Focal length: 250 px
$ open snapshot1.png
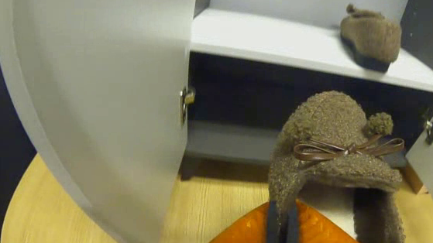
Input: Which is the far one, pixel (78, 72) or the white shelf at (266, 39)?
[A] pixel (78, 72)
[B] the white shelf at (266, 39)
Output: B
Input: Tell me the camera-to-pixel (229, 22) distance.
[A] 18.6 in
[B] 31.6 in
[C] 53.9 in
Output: A
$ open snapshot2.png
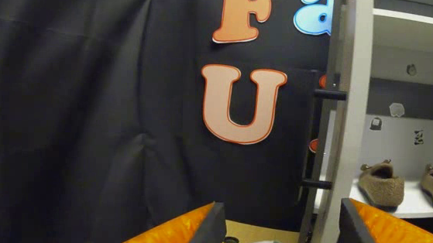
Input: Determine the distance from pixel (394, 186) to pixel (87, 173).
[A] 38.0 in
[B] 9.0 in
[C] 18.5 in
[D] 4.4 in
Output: A
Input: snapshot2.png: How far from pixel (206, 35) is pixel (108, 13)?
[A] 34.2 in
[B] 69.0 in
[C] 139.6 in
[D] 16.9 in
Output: D
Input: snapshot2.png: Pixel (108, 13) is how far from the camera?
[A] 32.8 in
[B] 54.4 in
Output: A
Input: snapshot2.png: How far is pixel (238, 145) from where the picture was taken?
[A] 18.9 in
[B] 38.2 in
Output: B
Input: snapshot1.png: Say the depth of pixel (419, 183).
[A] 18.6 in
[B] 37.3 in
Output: A
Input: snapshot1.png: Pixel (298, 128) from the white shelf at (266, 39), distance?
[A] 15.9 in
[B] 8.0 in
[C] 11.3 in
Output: C
